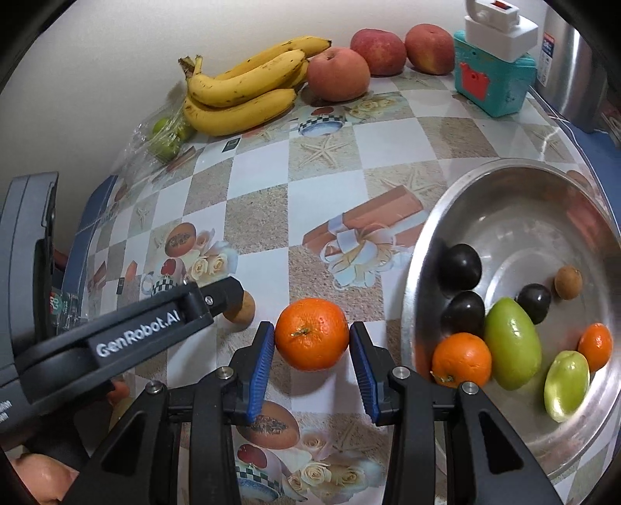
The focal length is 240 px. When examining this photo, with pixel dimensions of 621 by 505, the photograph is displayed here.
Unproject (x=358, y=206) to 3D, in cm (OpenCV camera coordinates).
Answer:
(3.8, -4.7, 17.5)

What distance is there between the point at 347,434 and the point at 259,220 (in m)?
0.18

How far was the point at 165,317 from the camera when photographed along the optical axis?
0.237 ft

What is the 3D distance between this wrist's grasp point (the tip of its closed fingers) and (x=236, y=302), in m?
0.06

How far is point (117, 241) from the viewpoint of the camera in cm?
28.8

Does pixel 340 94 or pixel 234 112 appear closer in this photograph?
pixel 340 94

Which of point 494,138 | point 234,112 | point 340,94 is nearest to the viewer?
point 494,138

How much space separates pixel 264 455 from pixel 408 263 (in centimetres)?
17.7

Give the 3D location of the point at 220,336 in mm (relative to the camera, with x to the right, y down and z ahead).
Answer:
(-73, 57, 180)

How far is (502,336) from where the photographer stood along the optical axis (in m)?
0.09

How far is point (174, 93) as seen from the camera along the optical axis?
0.984 ft

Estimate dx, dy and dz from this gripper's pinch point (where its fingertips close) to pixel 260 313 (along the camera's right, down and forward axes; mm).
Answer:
(-38, -2, 46)

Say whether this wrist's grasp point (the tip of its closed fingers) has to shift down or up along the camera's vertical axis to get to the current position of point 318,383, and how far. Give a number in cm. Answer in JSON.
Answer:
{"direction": "down", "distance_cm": 4.1}

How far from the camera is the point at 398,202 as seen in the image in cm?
16.6

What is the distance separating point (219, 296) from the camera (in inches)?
5.28

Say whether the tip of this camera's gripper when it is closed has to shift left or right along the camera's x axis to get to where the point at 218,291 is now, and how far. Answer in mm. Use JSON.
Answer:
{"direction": "left", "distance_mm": 56}

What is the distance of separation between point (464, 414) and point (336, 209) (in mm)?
159

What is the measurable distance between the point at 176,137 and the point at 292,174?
0.745ft

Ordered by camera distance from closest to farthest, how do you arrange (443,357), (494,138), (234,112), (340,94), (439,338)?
(443,357), (439,338), (494,138), (340,94), (234,112)

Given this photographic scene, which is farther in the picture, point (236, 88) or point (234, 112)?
point (234, 112)

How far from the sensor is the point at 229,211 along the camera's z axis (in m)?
0.22

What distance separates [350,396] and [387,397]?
0.259 feet

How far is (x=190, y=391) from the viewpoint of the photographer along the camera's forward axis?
7.1 cm

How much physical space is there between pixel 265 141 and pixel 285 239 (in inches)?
5.02

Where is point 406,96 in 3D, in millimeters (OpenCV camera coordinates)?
(110, -192, 200)

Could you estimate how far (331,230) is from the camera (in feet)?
0.58

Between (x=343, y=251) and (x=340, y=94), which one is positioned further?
(x=340, y=94)
